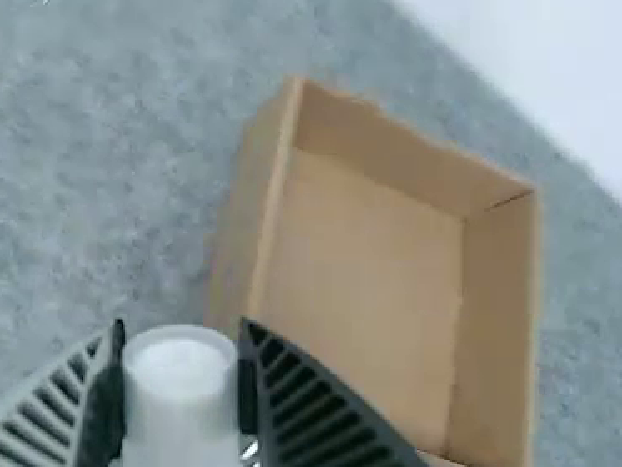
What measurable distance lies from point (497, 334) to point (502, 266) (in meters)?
0.04

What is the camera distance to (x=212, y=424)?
12.4 cm

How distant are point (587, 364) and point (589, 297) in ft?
0.12

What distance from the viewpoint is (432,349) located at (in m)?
0.38

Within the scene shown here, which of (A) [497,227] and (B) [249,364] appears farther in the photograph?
(A) [497,227]

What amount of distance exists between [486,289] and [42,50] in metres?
0.24

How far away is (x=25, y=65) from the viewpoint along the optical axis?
0.31 m

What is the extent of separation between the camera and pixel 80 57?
0.32 m

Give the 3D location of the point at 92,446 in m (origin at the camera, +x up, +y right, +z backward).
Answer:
(-0.030, -0.030, -0.102)

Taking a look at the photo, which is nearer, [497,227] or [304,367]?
[304,367]

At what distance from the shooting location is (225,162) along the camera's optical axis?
0.34m

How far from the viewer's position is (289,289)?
34.9cm

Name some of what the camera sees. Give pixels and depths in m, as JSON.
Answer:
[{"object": "cardboard box", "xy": [481, 279], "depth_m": 0.395}]

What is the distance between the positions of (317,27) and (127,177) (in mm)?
131

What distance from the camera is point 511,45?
476 millimetres

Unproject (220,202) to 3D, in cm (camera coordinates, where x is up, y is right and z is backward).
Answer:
(1.4, -4.0, -33.2)

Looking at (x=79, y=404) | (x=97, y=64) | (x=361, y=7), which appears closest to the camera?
(x=79, y=404)

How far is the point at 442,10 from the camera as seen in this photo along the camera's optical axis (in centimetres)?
46.5
